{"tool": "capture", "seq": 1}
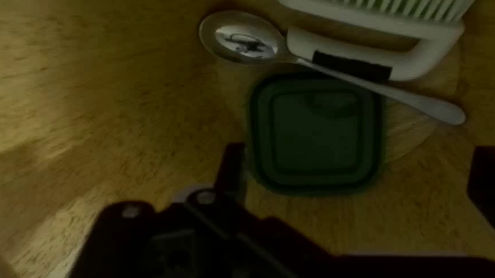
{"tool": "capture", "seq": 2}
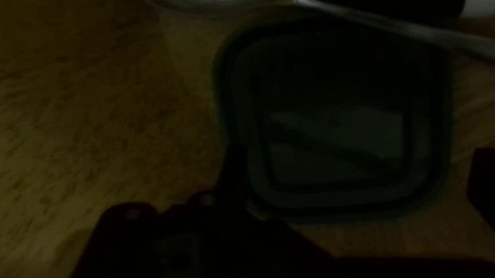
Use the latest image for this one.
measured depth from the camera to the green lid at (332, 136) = 0.172 metres
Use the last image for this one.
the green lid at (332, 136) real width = 0.092 metres
